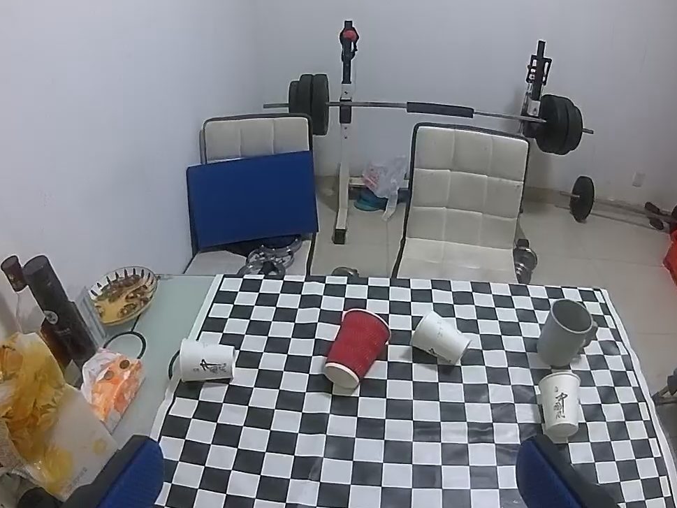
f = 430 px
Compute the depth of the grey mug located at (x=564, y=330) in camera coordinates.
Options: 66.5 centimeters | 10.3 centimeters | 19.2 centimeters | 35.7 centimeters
66.5 centimeters
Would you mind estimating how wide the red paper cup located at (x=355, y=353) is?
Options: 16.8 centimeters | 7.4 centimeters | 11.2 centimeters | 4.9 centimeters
7.4 centimeters
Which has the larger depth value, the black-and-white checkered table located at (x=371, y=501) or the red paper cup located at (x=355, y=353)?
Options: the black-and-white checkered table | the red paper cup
the red paper cup
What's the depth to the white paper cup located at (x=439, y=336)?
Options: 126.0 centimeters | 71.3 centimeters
71.3 centimeters
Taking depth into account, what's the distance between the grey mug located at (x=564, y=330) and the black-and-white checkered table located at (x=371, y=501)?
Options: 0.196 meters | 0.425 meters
0.425 meters
